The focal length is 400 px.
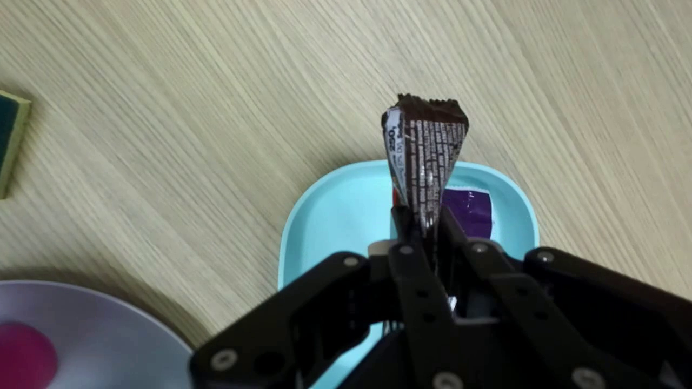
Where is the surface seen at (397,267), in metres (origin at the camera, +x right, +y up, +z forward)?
(0.015, -0.022, 0.119)

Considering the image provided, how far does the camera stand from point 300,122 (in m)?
0.276

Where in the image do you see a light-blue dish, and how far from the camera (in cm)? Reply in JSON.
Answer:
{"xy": [335, 216], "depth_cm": 29.0}

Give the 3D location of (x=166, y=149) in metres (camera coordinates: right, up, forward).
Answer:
(-0.123, 0.031, 0.268)

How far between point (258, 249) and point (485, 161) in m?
0.181

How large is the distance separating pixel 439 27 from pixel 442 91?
0.141ft

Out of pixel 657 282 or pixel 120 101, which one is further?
pixel 657 282

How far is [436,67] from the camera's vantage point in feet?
0.920

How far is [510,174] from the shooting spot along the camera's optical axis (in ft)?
0.997

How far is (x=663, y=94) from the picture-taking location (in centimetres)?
30.7

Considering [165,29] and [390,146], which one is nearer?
[390,146]

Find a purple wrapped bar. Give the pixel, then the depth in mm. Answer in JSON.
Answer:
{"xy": [471, 211], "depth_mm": 291}

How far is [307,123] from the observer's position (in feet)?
0.908

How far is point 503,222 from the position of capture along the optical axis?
0.994ft

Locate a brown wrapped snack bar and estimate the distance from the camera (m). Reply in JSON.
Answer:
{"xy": [426, 140], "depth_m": 0.151}

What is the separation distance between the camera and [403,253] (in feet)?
0.419

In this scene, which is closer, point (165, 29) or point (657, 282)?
point (165, 29)

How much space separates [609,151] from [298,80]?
0.806ft

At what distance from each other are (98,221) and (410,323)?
260 mm

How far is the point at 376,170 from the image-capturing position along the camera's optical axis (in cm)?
28.4
